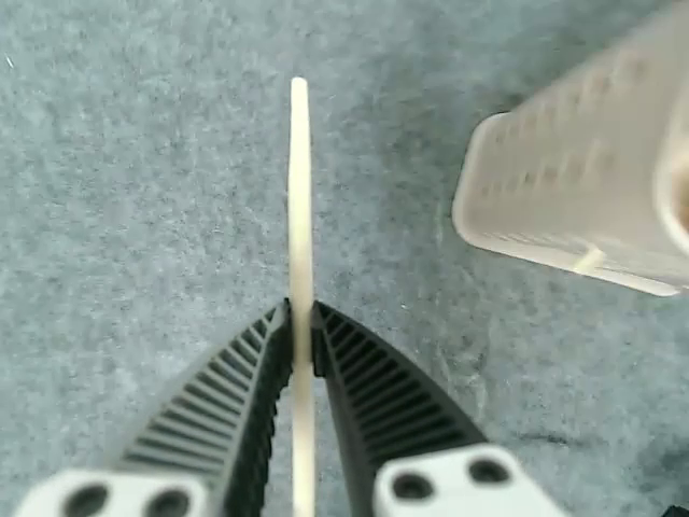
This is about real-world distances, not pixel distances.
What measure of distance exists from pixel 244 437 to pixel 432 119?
206mm

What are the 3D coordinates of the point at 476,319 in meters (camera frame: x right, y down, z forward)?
(0.072, 0.032, 0.259)

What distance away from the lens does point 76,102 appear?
0.243 m

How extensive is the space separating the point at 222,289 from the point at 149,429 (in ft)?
0.545

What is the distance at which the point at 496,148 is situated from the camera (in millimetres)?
223

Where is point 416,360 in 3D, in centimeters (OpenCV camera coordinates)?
(4.0, 5.3, 25.9)

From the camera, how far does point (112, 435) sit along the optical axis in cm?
25.5

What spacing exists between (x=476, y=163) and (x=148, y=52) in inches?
6.82

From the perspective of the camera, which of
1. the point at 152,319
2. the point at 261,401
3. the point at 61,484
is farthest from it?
the point at 152,319

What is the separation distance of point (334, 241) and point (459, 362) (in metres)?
0.093

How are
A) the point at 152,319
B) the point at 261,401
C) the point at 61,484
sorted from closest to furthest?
the point at 61,484 < the point at 261,401 < the point at 152,319

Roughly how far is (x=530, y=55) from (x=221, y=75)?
0.160 metres

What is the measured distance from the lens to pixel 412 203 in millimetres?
254

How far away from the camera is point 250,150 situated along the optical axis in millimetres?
249

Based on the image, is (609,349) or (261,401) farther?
(609,349)

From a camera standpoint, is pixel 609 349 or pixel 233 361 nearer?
pixel 233 361

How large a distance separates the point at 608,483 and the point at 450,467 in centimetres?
25.4

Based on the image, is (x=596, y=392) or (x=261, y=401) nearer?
(x=261, y=401)

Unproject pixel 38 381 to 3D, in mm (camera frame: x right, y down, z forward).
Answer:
(-156, 63, 252)

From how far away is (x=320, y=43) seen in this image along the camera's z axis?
247 millimetres

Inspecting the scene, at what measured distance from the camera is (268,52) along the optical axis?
24.6 centimetres

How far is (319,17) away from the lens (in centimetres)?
24.6

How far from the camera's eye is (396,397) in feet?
0.320
